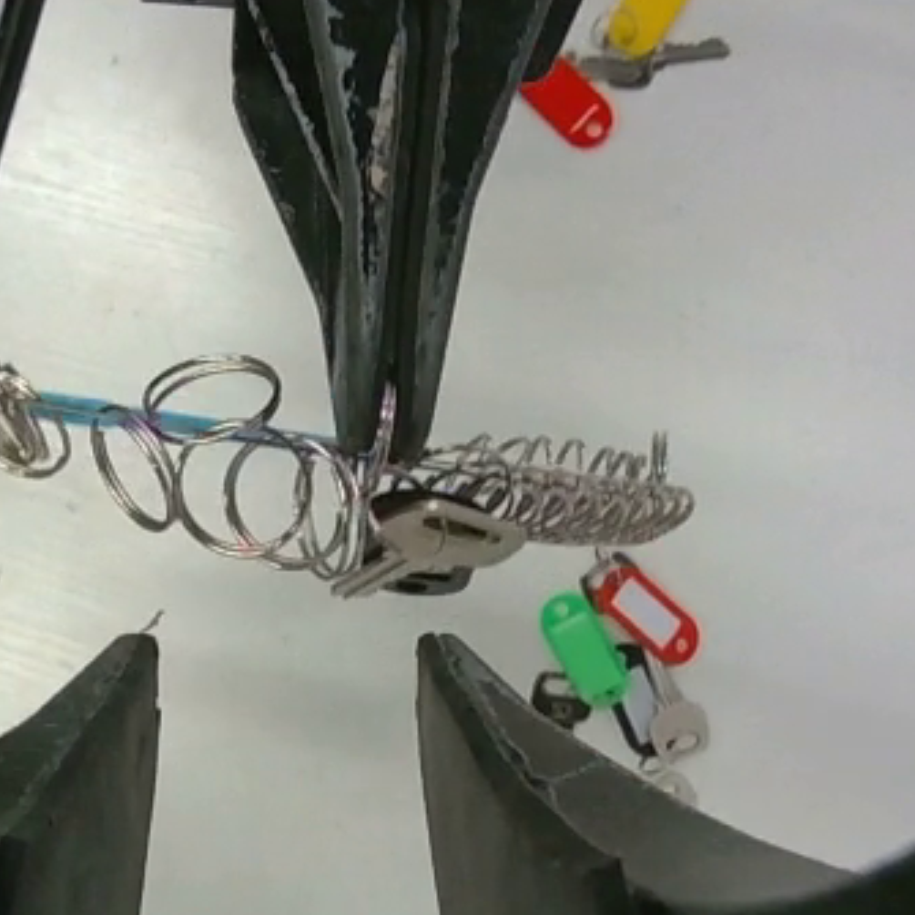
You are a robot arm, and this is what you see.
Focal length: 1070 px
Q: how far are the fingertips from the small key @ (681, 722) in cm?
32.8 cm
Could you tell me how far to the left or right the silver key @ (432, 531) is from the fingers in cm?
right by 2.3 cm
